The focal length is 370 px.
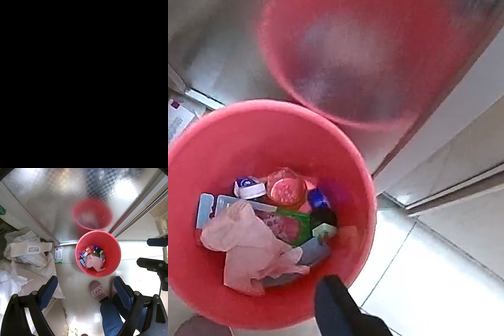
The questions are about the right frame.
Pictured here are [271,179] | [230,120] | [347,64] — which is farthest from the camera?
[271,179]

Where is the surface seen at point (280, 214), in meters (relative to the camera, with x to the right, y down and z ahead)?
(-0.077, 0.065, 0.502)

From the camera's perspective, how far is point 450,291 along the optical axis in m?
0.603

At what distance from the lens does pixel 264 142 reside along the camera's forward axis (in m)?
0.427

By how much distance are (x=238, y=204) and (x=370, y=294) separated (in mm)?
299

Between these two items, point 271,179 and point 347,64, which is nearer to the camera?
point 347,64

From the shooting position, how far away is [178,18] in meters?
0.271

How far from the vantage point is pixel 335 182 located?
0.456m

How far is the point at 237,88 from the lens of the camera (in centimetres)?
39.5

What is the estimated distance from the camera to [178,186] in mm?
355

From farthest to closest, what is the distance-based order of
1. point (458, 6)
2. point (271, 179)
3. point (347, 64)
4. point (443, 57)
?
1. point (271, 179)
2. point (347, 64)
3. point (443, 57)
4. point (458, 6)

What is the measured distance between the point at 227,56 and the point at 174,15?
64mm

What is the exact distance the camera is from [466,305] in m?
0.602

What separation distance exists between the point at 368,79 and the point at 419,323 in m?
0.500

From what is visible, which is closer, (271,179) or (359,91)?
(359,91)

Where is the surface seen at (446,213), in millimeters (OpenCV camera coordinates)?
(140, 53, 435)

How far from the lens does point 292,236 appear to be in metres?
0.498

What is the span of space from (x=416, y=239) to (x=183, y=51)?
0.466 meters

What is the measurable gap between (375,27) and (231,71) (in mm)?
223

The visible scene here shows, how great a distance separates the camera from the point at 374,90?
24.3cm

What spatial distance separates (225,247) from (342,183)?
6.34 inches

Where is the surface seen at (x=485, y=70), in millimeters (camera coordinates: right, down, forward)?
(73, -44, 157)

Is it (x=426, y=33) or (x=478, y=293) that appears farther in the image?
(x=478, y=293)
